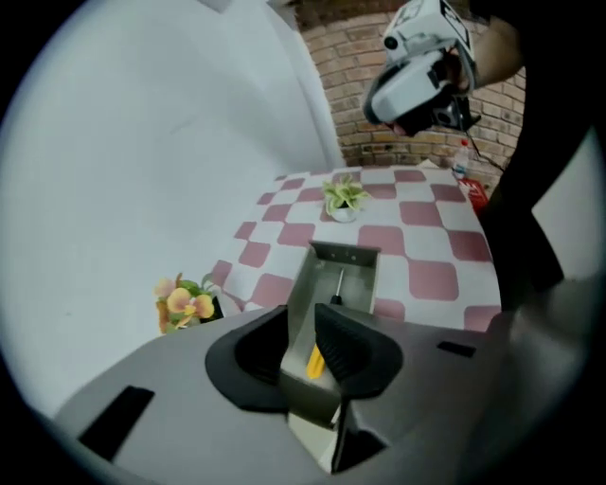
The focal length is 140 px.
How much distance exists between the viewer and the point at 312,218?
326mm

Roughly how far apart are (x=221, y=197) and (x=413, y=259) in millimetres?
446

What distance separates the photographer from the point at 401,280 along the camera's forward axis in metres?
0.188

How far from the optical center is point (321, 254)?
239 mm

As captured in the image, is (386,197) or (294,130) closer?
(386,197)

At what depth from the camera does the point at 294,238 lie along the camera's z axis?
0.309 m

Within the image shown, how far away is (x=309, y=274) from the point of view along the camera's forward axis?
0.227 metres

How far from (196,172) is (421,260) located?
1.606ft

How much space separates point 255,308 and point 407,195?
39.6cm

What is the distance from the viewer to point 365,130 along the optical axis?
1.780 ft

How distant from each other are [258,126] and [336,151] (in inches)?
16.79

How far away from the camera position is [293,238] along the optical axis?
0.310m

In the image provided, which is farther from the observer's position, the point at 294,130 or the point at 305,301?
the point at 294,130

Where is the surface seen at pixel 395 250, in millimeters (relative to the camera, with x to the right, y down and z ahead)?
(158, 16, 219)

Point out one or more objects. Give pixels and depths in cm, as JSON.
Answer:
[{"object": "container", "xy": [346, 254], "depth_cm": 21.3}, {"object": "screwdriver", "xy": [315, 360], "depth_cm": 14.8}]

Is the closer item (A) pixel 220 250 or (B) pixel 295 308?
(B) pixel 295 308

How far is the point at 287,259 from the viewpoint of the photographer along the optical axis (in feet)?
0.922

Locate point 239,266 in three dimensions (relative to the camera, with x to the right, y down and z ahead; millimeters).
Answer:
(-147, 59, 310)
